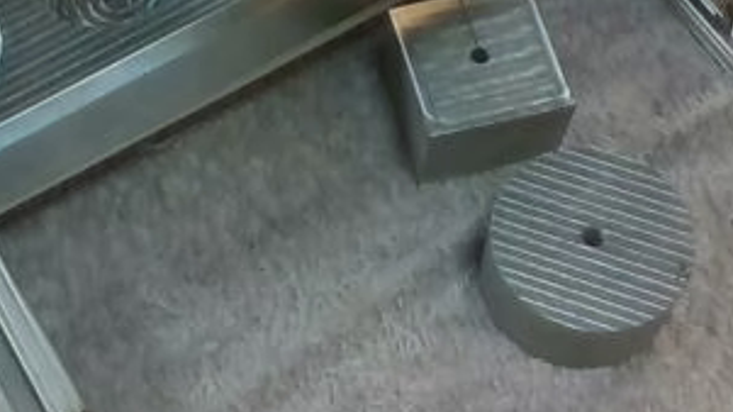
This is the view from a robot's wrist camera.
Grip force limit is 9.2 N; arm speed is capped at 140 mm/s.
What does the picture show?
Some grey metal-looking pieces and parts of metal-edged objects rest on a soft, greyish fuzzy surface.

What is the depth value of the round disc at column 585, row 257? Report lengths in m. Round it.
About 0.36 m

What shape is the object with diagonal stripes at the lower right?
It is a short, round cylinder.

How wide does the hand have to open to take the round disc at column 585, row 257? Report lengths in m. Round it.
About 0.05 m

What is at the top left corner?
It is part of a metallic object with a ridged surface and a raised edge.

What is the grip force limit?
9.2 N

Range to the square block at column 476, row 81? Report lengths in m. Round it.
About 0.38 m

